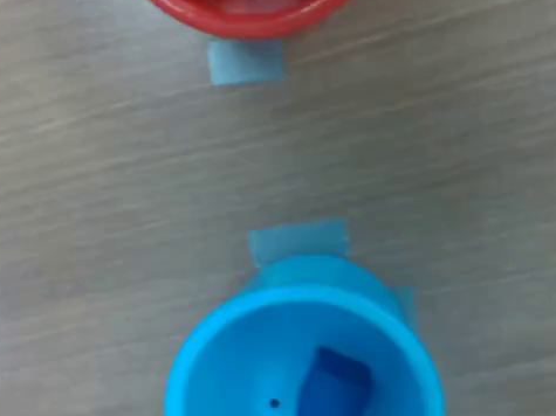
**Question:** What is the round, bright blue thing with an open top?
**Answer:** A cup

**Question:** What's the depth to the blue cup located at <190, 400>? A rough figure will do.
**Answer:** approximately 27 cm

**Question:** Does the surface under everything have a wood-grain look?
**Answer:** Yes, it does.

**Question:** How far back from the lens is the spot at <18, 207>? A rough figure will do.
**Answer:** approximately 33 cm

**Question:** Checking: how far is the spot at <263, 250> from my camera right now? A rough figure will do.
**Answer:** approximately 32 cm

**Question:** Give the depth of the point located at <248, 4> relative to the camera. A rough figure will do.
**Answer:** approximately 29 cm

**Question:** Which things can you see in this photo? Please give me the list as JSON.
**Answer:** ["blue cup", "dark blue block", "red round object", "pieces of light blue tape", "wood-grain surface"]

